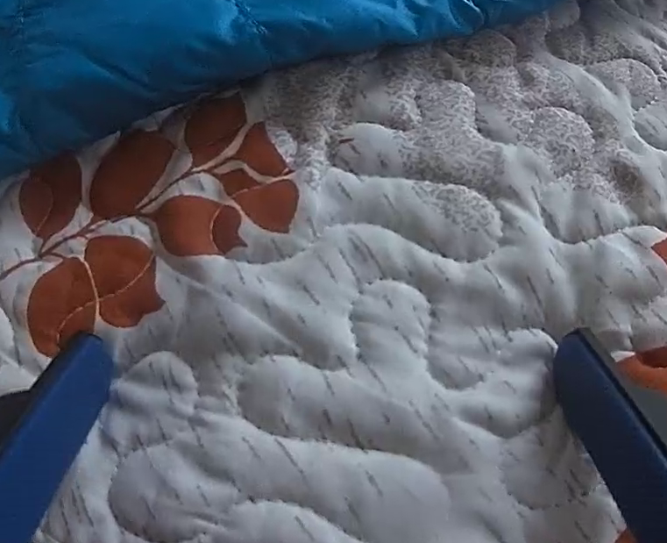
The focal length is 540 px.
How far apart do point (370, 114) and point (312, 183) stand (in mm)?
27

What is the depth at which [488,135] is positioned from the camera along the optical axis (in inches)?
5.29

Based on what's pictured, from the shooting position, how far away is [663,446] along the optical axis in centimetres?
7.1

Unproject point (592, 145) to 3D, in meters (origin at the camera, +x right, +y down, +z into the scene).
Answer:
(0.072, -0.033, 0.134)

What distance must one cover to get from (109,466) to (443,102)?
0.121m

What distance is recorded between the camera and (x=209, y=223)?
0.123 meters

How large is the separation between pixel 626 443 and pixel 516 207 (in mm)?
64

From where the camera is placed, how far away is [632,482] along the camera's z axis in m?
0.076

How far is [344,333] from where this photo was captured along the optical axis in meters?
0.110

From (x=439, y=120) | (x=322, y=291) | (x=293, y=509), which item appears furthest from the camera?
(x=439, y=120)

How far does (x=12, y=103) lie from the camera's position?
120 millimetres

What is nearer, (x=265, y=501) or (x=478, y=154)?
(x=265, y=501)

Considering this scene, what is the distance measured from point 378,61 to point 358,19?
0.019 m

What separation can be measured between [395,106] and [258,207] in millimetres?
47

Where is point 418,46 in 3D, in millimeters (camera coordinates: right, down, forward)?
(26, -66, 149)

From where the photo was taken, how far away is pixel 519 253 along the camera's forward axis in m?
0.118

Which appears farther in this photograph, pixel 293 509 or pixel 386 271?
pixel 386 271

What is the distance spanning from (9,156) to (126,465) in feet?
0.272

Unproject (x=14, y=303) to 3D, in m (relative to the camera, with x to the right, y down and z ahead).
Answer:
(-0.077, 0.010, 0.114)

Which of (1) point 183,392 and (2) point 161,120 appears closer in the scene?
(1) point 183,392

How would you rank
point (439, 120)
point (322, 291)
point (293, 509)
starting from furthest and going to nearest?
point (439, 120) > point (322, 291) > point (293, 509)

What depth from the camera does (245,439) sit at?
101 millimetres

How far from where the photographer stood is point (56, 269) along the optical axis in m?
0.118
